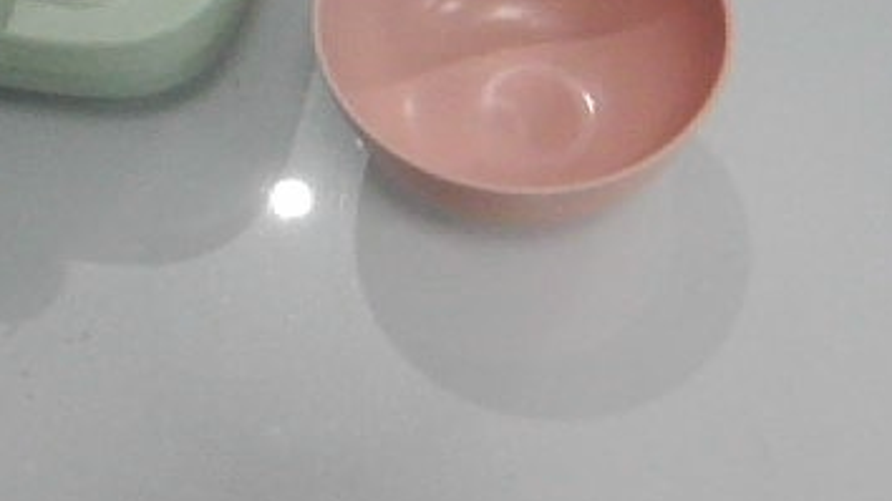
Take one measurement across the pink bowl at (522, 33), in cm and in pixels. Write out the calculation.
True size ≈ 13.5 cm
Edges: (316, 30), (729, 30)
Size in the image = 729 - 316 = 413 px
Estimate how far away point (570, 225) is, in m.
0.431
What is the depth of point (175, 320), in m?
0.405
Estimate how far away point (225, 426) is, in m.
0.390
